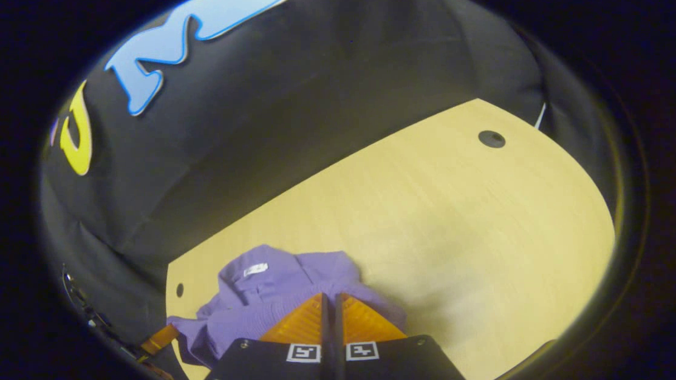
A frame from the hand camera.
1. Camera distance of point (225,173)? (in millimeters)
332 millimeters from the camera.
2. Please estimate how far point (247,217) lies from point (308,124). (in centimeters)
Best guess: 26 centimeters.
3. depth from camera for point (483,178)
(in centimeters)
Depth: 24 centimeters.
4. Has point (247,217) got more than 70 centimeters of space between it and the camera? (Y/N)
N.
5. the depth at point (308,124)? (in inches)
12 inches from the camera.
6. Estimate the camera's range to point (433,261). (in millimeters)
The camera is 194 millimeters from point (433,261).
